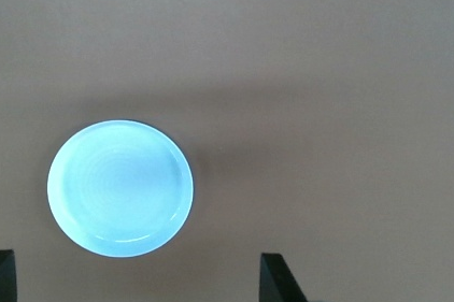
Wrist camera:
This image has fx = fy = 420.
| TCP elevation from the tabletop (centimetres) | 37.1 |
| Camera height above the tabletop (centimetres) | 52.1 |
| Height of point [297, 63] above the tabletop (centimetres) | 0.0 |
